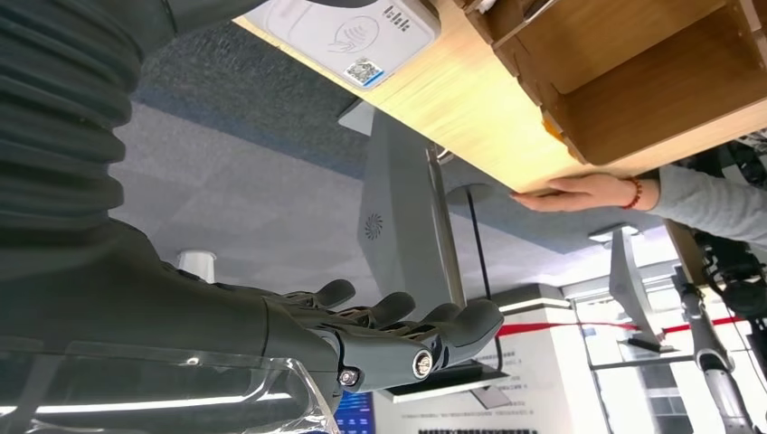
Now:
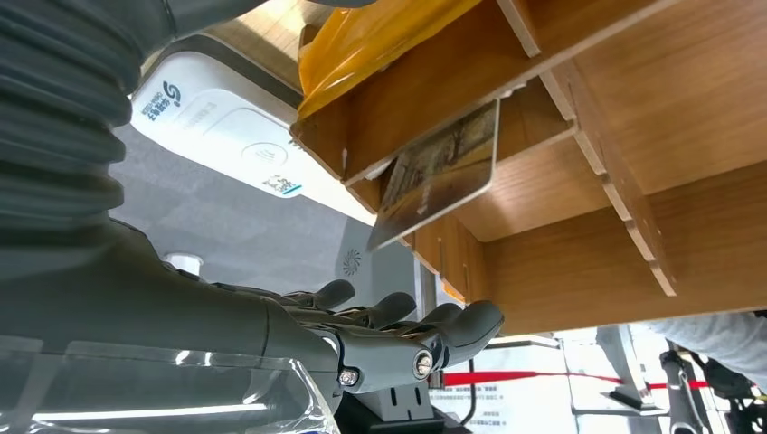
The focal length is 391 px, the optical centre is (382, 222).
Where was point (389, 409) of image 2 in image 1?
hidden
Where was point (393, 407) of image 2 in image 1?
hidden
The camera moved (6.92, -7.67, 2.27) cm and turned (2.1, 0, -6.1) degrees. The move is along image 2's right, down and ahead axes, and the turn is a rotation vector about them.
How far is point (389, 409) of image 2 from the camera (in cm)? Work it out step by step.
In image 1: hidden, so can't triangulate
Depth by eye: about 106.6 cm
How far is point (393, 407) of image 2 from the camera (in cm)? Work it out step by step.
In image 1: hidden, so can't triangulate
Depth by eye: about 107.7 cm
